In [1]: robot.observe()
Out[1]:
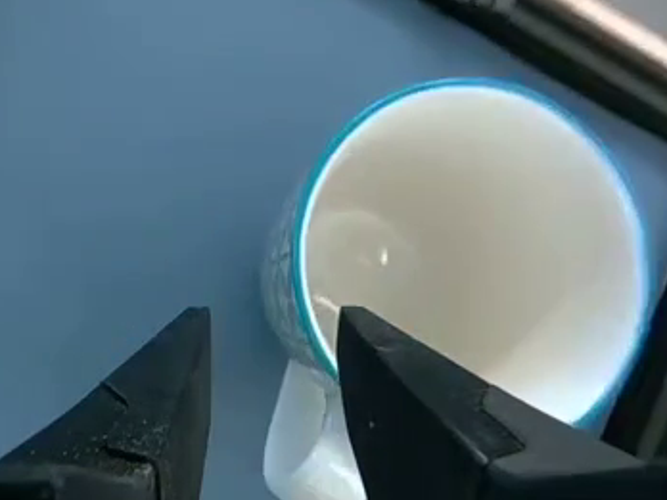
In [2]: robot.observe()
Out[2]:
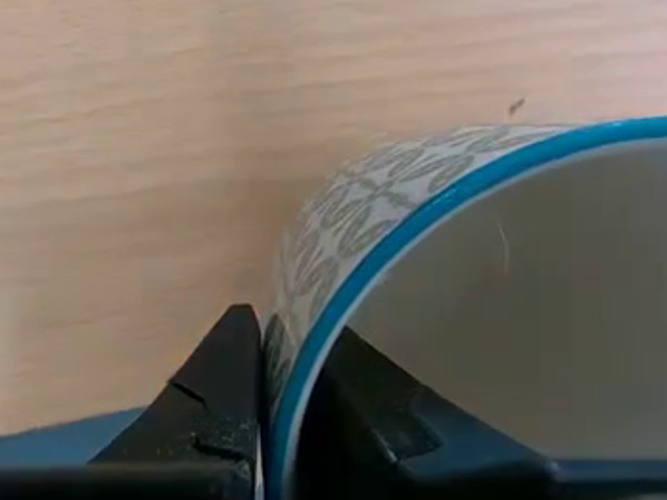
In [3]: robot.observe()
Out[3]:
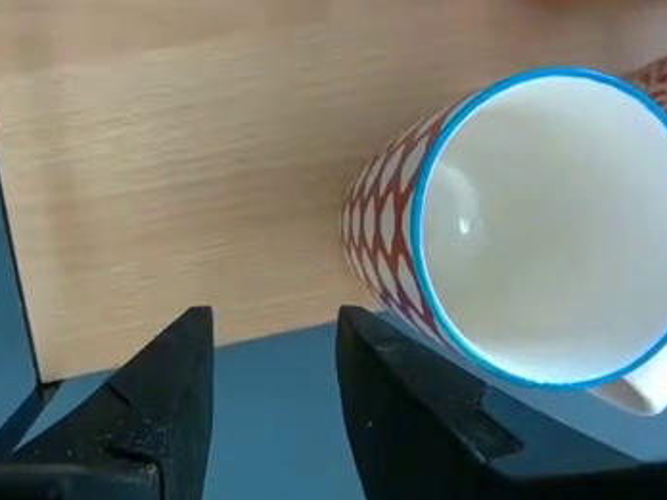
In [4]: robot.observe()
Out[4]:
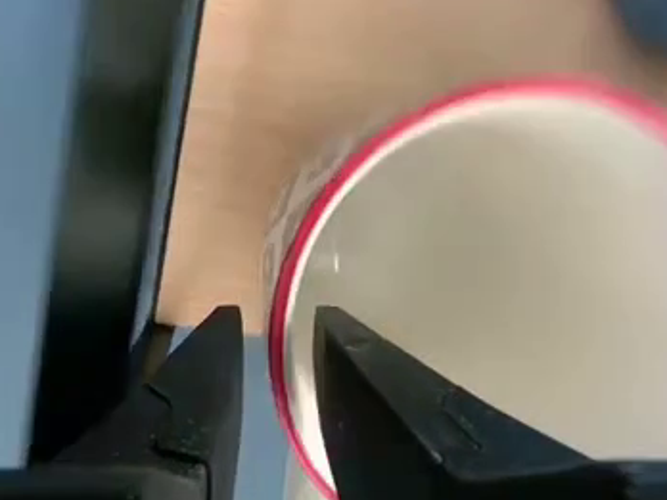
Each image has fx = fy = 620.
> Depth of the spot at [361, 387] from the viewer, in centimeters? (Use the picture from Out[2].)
Estimated at 7.7 cm.
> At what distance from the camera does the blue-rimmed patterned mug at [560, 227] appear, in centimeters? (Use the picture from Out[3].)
20.6 cm.
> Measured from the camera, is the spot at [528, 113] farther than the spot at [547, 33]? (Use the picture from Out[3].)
No.
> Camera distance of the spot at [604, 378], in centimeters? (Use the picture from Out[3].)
Roughly 17.7 cm.
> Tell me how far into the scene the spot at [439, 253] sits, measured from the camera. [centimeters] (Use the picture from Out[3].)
Approximately 26.2 cm.
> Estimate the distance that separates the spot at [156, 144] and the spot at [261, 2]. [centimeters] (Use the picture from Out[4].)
I get 5.9 cm.
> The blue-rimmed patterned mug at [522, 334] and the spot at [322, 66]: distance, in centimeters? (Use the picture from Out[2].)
Close to 10.0 cm.
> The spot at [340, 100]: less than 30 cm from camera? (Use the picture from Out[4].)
Yes.
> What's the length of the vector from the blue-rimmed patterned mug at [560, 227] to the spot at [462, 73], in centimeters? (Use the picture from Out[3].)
I'd say 10.1 cm.
